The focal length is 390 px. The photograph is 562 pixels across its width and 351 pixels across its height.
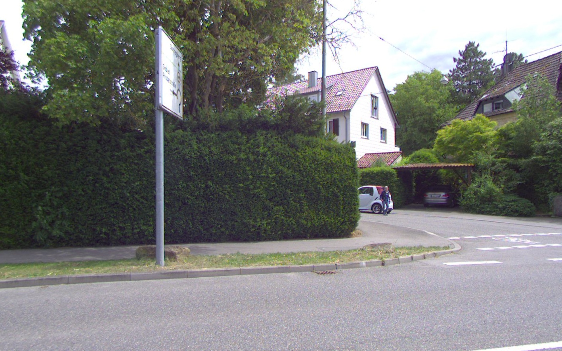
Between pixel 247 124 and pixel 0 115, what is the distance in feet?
22.7

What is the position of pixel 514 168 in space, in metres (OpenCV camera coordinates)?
(14.40, -0.39, 25.73)

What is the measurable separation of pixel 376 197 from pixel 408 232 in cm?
904

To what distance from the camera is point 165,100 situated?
7.70 m

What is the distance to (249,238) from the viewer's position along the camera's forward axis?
11.7 meters

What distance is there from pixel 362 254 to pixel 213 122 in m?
6.10

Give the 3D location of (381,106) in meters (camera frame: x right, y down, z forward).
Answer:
(9.48, -6.26, 38.34)

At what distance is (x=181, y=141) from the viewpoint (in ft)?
36.8

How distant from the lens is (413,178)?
3045 cm

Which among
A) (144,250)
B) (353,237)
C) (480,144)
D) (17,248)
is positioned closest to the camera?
(144,250)

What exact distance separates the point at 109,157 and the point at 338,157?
23.1 feet

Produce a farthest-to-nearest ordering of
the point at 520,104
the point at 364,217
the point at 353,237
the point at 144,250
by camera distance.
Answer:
1. the point at 520,104
2. the point at 364,217
3. the point at 353,237
4. the point at 144,250

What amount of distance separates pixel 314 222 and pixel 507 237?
21.3ft

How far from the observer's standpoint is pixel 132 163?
1059 cm

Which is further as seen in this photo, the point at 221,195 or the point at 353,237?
the point at 353,237

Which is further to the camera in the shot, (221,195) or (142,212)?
(221,195)

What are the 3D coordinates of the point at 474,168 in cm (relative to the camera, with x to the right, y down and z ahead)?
(1153, -42, 2461)

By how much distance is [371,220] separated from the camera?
664 inches

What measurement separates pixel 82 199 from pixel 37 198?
1.09 metres

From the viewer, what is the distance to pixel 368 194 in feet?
75.4

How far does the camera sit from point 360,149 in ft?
112

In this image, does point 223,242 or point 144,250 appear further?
point 223,242

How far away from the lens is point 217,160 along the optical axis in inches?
450
